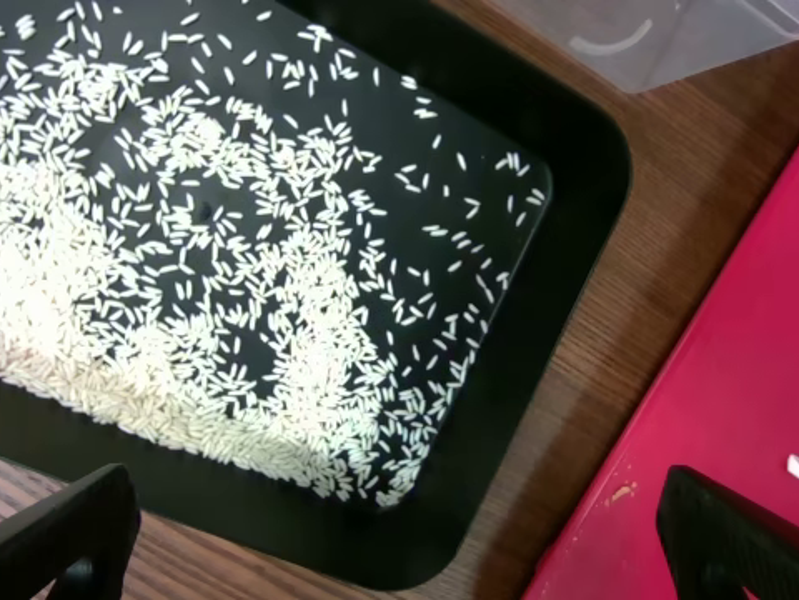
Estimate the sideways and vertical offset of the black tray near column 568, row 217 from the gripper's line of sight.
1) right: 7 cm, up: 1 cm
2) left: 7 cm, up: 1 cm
1)

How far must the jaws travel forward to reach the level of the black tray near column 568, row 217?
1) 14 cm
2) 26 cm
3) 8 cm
1)

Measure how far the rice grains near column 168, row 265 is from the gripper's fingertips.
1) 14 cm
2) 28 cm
1)

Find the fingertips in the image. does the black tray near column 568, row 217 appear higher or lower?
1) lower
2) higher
2)

